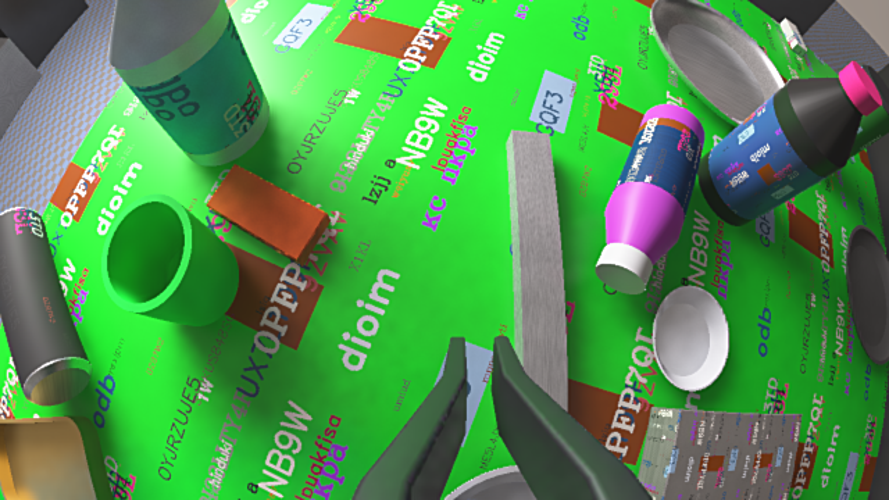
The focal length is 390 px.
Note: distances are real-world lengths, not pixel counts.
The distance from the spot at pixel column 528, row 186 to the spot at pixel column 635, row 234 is 66 millimeters.
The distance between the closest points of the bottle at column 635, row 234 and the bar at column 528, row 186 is 18 millimeters.
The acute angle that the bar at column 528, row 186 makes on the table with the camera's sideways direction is 89 degrees.
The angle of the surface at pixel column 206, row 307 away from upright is 2 degrees.
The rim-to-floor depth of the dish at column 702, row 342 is 10 millimeters.
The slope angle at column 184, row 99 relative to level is 90 degrees.
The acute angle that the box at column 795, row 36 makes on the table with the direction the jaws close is 75 degrees.
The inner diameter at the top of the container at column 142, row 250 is 50 millimeters.
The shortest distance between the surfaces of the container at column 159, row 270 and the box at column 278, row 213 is 11 millimeters.
